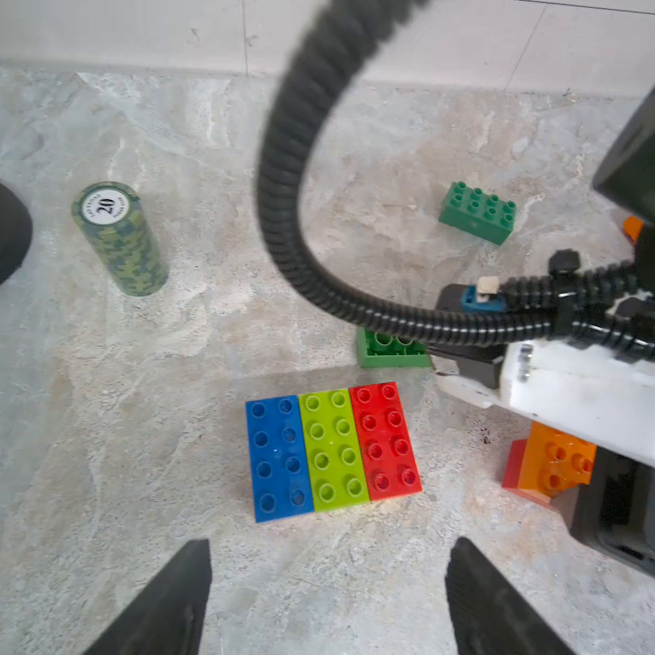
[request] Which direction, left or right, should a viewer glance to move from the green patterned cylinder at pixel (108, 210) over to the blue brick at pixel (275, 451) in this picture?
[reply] Right.
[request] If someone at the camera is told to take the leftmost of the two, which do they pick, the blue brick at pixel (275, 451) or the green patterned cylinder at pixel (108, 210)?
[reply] The green patterned cylinder.
